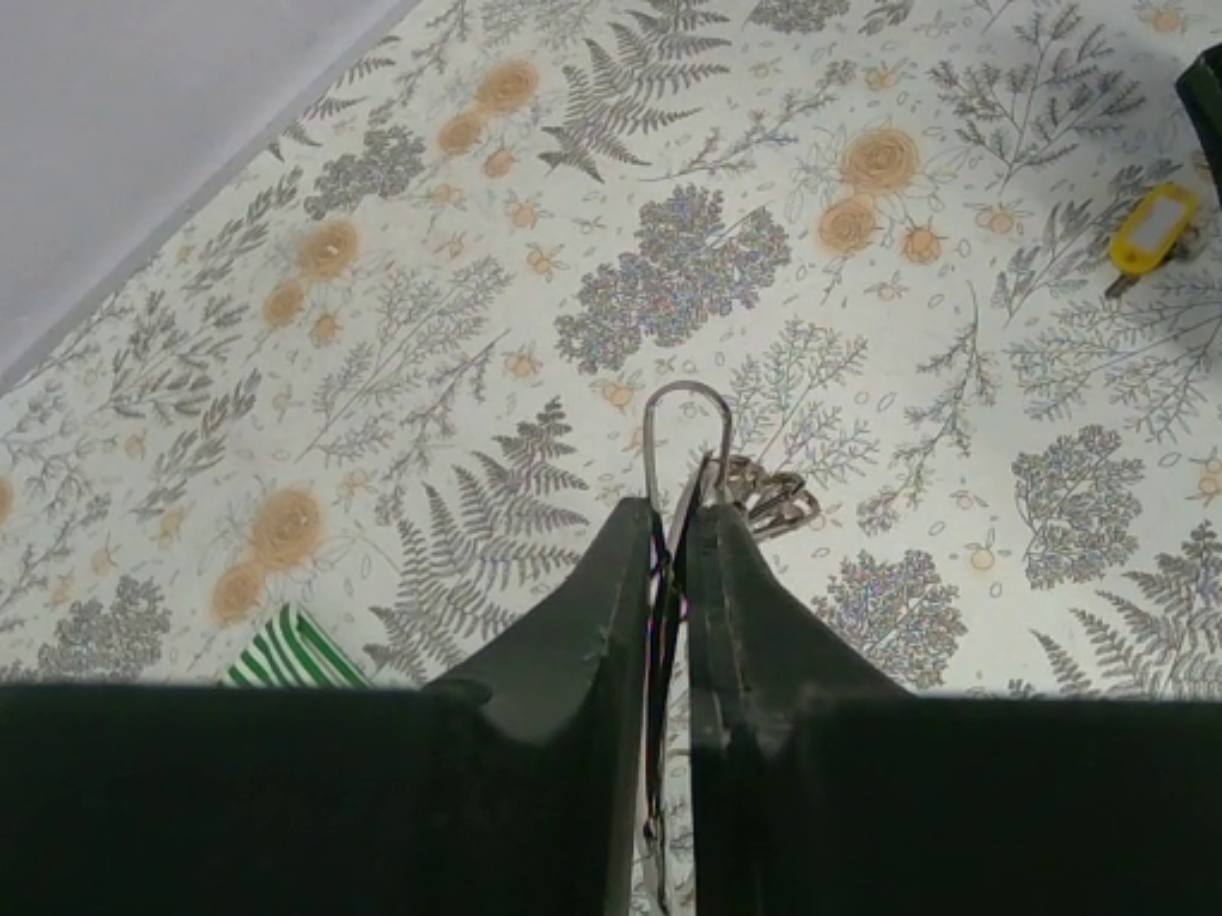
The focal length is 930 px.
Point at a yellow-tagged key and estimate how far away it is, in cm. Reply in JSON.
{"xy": [1165, 214], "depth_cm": 41.9}
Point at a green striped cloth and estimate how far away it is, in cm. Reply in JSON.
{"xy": [288, 651], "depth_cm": 44.5}
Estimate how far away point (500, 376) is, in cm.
48.9
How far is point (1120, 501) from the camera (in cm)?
38.5
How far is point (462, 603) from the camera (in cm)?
44.7
